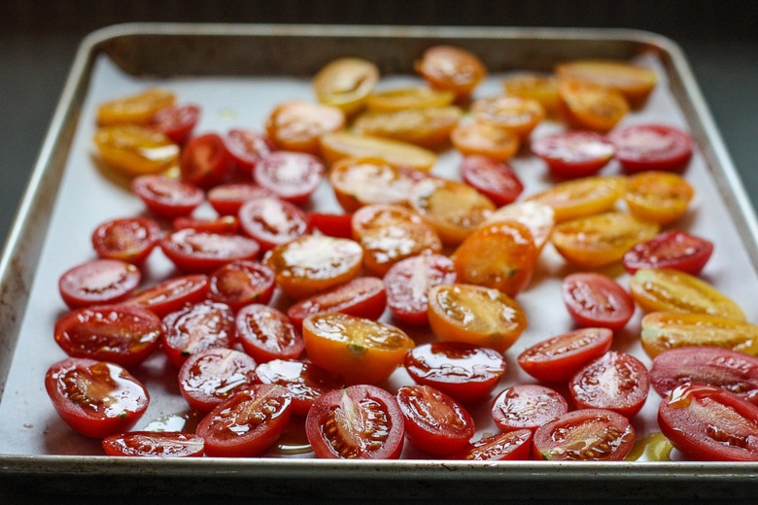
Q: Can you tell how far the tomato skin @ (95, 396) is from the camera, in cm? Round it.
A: 43 centimeters
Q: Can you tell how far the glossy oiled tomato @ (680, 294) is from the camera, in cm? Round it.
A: 48 centimeters
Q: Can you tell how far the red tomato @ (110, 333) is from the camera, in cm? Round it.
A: 46 centimeters
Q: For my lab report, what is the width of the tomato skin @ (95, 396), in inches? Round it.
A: 1 inch
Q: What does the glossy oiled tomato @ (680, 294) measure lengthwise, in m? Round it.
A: 0.04 meters
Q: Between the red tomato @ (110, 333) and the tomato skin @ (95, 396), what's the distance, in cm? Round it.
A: 3 centimeters
